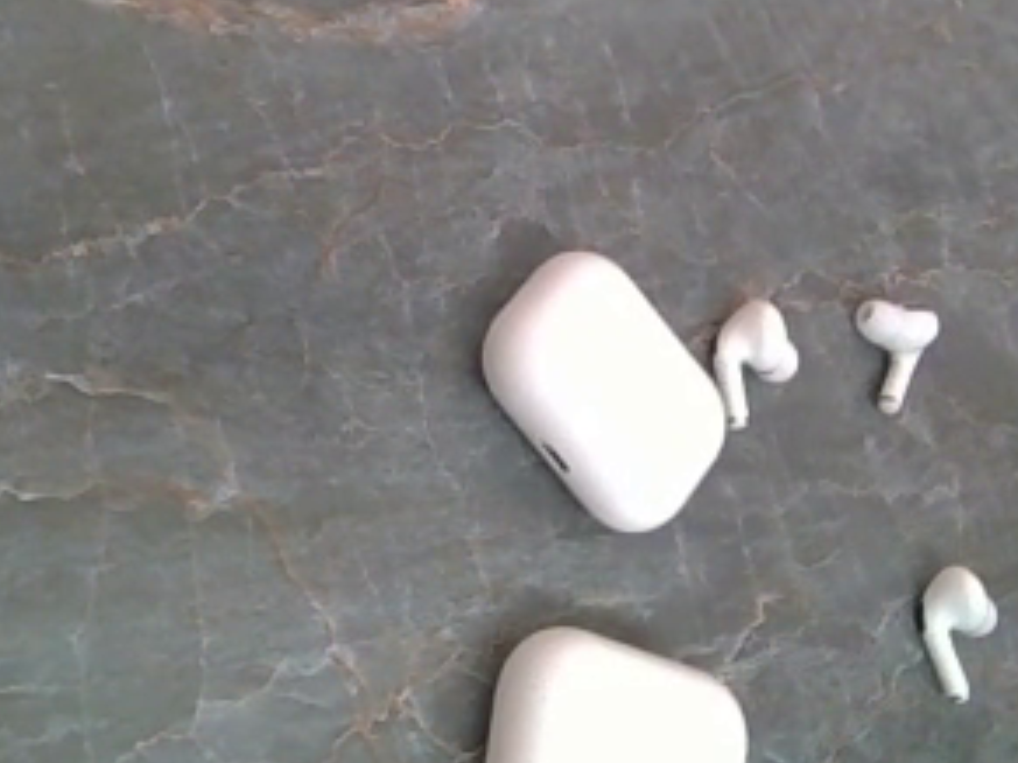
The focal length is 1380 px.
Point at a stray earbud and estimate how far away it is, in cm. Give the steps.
Location: (960, 603)
Edge pixels: (935, 673), (973, 575)
Apparent span = √((973 − 935)² + (673 − 575)²) = 105 px
Physical span ≈ 2.7 cm
Depth = focal length × physical span / apparent span = 1380 × 2.7 / 105 = 35.5 cm
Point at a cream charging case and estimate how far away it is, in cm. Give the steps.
Location: (585, 365)
Edge pixels: (521, 286), (687, 494)
Apparent span = √((687 − 521)² + (494 − 286)²) = 266 px
Physical span ≈ 5.9 cm
Depth = focal length × physical span / apparent span = 1380 × 5.9 / 266 = 30.6 cm
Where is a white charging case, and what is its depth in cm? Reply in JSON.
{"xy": [617, 743], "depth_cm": 26.7}
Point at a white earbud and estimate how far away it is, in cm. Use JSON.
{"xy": [750, 341], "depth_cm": 34.2}
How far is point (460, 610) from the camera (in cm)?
28.0
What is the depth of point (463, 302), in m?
0.31
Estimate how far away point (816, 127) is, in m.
0.40
